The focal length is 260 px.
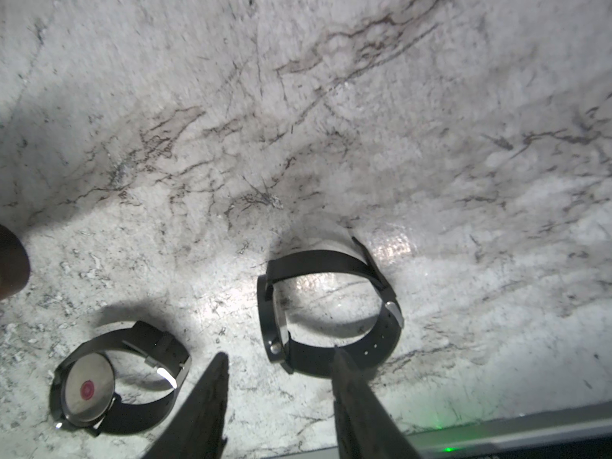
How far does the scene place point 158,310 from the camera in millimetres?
157

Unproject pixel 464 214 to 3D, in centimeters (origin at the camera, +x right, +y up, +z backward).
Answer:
(7.7, 0.7, -13.4)

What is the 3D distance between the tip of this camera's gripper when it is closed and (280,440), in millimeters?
119

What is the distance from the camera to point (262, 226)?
14.0 centimetres

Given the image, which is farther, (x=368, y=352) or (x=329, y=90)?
(x=368, y=352)

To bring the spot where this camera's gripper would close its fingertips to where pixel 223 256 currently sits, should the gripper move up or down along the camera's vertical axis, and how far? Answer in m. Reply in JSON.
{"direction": "up", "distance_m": 0.034}

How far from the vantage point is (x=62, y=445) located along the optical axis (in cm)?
19.4

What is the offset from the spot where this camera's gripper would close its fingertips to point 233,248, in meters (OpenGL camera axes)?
(-0.033, 0.038, -0.048)

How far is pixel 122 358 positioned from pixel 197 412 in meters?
0.148

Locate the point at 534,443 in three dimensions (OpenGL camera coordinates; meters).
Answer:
(0.130, -0.114, -0.164)

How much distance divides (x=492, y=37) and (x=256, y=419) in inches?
9.19

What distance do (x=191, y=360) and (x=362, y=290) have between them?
4.69 inches

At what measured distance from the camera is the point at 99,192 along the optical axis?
139 millimetres

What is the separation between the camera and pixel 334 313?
15.1 centimetres

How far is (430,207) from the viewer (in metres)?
0.134

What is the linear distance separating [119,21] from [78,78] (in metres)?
0.036

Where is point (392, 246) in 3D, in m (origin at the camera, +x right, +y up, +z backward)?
(0.044, -0.008, -0.140)

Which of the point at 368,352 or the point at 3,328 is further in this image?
the point at 3,328

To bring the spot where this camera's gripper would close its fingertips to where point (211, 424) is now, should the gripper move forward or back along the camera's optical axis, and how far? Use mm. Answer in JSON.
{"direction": "back", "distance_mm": 24}

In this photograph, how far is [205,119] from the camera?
0.414ft

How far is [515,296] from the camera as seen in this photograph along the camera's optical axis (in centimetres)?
14.4

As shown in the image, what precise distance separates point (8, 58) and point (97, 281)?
125 millimetres

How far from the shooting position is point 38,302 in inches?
6.34

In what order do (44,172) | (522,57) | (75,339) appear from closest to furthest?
(522,57) < (44,172) < (75,339)

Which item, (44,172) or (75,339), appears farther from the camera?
(75,339)

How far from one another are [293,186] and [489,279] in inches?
4.34

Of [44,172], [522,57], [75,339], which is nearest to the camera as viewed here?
[522,57]
